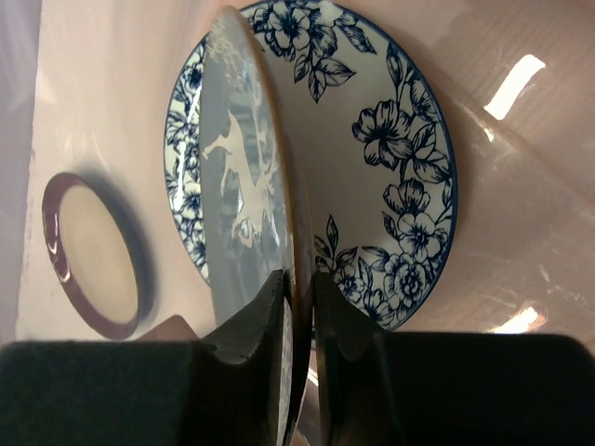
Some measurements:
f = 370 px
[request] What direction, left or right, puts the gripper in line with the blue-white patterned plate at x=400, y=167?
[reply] Right
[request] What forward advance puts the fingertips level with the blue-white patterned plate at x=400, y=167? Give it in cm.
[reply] Roughly 6.5 cm
